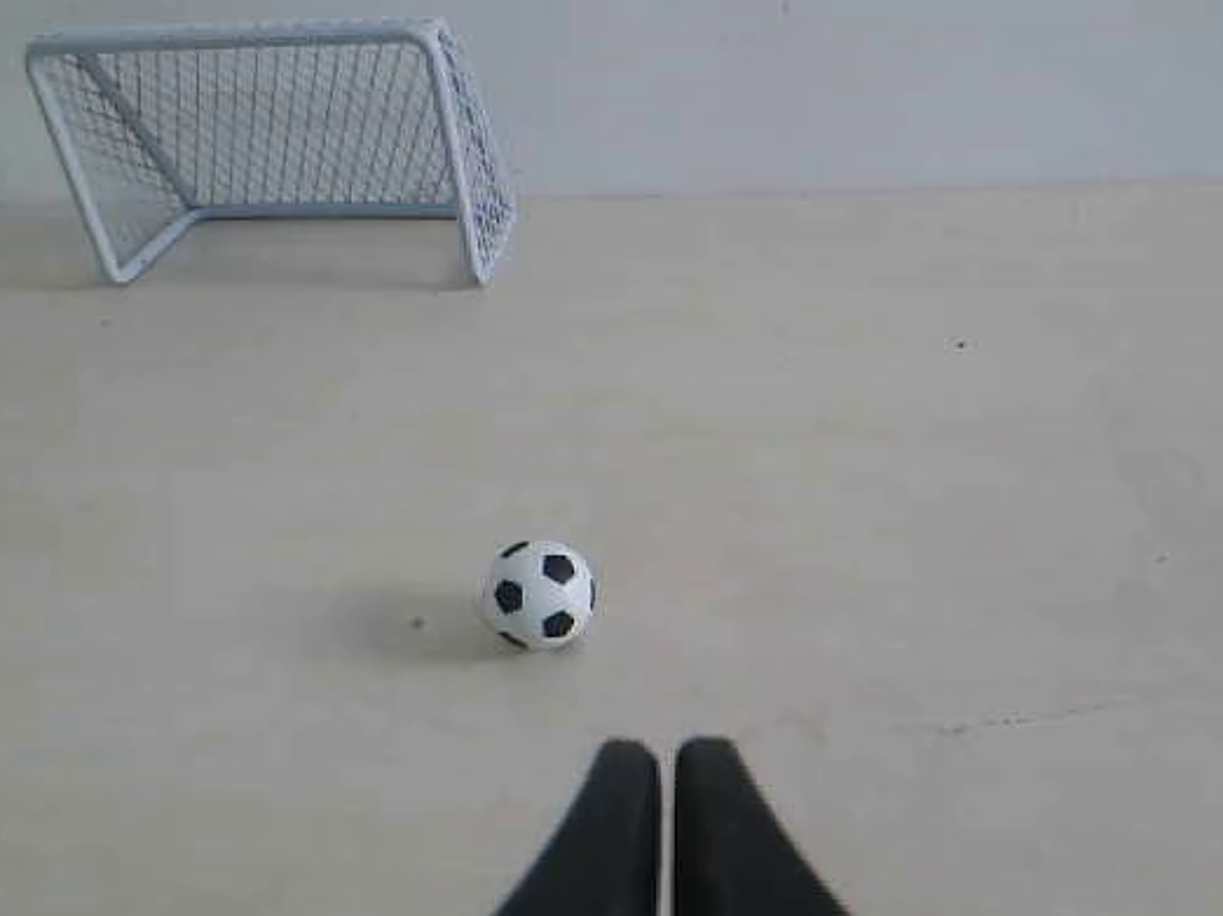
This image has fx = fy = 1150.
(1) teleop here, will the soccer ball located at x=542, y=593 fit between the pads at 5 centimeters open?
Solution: yes
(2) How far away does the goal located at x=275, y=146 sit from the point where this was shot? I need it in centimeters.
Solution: 65.0 centimeters
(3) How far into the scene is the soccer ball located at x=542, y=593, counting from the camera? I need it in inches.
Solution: 13.9 inches
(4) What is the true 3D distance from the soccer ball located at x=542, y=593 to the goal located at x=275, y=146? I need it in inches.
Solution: 16.4 inches
